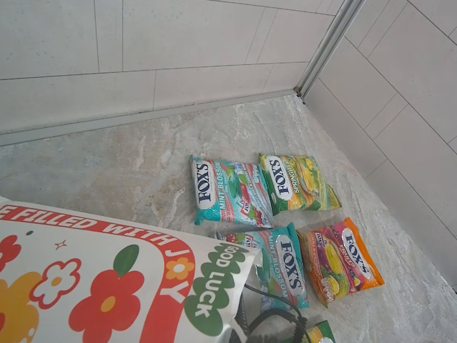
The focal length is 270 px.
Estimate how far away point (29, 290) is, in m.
0.143
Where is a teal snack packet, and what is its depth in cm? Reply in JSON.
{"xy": [230, 189], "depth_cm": 51.1}
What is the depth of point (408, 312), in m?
0.545
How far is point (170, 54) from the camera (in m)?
0.489
